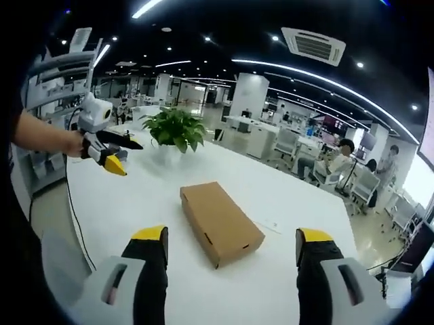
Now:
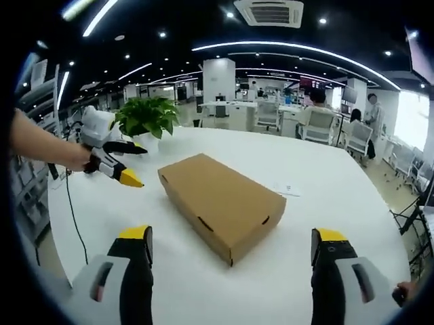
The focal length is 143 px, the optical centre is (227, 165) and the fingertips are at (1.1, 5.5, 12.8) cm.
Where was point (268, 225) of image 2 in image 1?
[247, 249]
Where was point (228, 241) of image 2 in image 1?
[219, 252]
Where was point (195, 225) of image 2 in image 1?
[199, 236]
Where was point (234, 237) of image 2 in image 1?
[223, 250]
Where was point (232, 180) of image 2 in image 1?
[232, 212]
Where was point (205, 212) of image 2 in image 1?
[209, 231]
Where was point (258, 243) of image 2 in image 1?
[239, 259]
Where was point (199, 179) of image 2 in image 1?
[210, 205]
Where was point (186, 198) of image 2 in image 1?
[198, 217]
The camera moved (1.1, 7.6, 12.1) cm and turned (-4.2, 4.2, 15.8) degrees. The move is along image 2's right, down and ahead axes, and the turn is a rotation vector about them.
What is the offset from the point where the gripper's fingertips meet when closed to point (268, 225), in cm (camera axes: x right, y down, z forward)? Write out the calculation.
Same point in image 1: (247, 249)
Lens distortion: too large to triangulate
Estimated depth ≈ 23.7 cm
Right of the camera ≈ 7.3 cm
Down from the camera ≈ 10.9 cm
Offset = (right, down, depth) - fingertips = (7.3, 10.9, 23.7) - (1.1, 5.5, 12.8) = (6.2, 5.4, 10.9) cm
Would closing now pinch that exact spot? no
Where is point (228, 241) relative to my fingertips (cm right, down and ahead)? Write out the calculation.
Same point in image 1: (219, 252)
Lens distortion: too large to triangulate
Estimated depth ≈ 18.1 cm
Right of the camera ≈ 0.1 cm
Down from the camera ≈ 10.8 cm
Offset = (right, down, depth) - fingertips = (0.1, 10.8, 18.1) - (1.1, 5.5, 12.8) = (-1.0, 5.3, 5.3) cm
Would closing now pinch that exact spot? no
